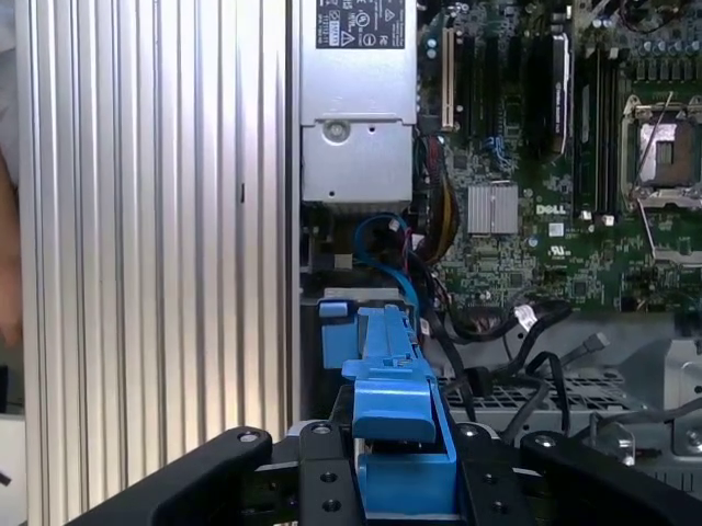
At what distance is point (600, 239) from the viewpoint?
0.387 metres

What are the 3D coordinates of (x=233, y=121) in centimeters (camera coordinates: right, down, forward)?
(-11.4, -14.1, 41.4)

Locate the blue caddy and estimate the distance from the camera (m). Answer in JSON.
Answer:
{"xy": [388, 406], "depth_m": 0.109}

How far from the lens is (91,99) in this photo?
415 mm

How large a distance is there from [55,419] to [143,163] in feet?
0.886

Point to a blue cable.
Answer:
(397,274)

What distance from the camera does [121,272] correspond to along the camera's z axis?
425 millimetres

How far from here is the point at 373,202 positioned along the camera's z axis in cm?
24.7

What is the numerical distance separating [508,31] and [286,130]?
25.7cm

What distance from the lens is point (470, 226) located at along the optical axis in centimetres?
38.0

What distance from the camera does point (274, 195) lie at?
1.363 ft

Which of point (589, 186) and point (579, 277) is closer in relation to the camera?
point (589, 186)

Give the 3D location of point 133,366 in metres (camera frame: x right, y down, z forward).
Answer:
(-0.215, 0.097, 0.423)

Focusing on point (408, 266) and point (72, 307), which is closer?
point (408, 266)

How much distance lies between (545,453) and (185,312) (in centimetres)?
37.9

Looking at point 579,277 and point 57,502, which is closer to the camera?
point 579,277

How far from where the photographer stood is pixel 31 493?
0.436m

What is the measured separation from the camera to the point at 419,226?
1.168 ft

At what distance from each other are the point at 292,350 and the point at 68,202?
31.7cm
